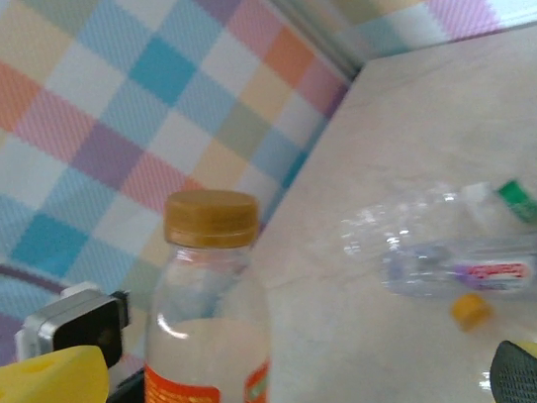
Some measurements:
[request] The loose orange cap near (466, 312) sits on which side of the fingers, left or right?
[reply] right
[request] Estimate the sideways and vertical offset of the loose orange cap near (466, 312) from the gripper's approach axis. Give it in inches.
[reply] 5.6 inches to the right / 5.5 inches down
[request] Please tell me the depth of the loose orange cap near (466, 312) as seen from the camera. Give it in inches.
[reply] ~12.6 inches
